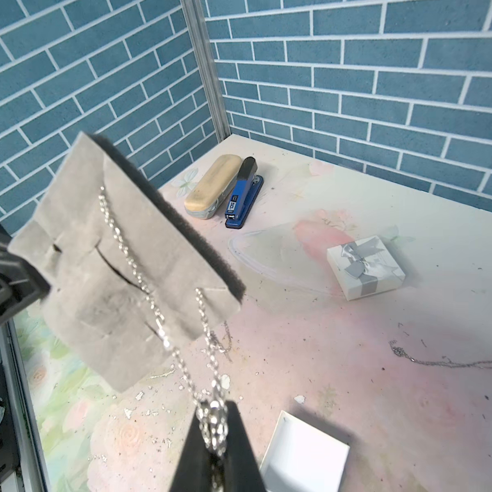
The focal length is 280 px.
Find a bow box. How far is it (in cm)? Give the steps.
Position in the image: (366, 269)
Opposite edges: (358, 239), (373, 293)
Size in the image = √((373 - 358)² + (293 - 239)²) = 56 px
Real size ≈ 7.8 cm
Distance = focal length · real size / size in the image = 280 · 7.8 / 56 = 39.0 cm
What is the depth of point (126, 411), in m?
0.398
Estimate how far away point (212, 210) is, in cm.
57.9
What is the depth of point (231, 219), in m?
0.567
